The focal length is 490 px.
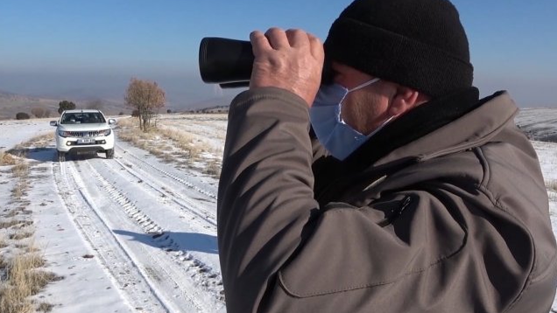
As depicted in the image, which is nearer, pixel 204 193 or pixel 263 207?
pixel 263 207

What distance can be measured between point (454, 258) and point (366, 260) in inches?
6.2

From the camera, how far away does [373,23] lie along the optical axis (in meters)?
1.12

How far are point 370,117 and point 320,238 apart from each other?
45 cm

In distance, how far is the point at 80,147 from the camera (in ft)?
45.7

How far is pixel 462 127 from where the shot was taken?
104cm

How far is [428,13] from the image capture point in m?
1.11

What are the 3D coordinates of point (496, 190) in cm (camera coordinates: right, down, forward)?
(41, 6, 91)

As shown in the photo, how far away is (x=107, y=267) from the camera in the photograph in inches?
199

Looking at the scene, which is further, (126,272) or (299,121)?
(126,272)

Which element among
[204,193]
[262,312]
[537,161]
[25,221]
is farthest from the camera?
[204,193]

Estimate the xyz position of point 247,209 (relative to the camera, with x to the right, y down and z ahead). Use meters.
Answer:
(-0.06, 0.10, 0.90)

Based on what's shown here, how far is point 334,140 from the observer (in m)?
1.35

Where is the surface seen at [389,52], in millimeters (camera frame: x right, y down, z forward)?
(248, -232, 1086)

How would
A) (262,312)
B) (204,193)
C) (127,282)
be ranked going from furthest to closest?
(204,193), (127,282), (262,312)

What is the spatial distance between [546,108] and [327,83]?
8174 cm

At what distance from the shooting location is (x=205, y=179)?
1056 centimetres

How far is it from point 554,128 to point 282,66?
46.2m

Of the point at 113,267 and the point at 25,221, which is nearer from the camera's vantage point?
the point at 113,267

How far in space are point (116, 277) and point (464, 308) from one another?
4453 mm

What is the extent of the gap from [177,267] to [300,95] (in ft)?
14.3

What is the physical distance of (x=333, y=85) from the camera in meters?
1.22

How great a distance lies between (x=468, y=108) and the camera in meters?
1.11
